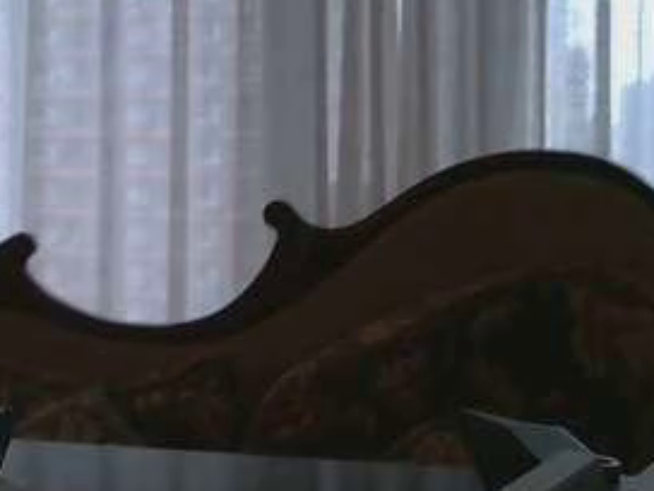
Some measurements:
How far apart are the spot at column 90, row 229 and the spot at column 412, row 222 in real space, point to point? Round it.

1.0 metres

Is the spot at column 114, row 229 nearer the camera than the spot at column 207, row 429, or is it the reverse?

the spot at column 207, row 429

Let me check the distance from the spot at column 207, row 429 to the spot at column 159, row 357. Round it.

0.2 metres

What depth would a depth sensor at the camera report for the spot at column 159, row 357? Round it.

1.8 metres

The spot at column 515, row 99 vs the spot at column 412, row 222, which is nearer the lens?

the spot at column 412, row 222

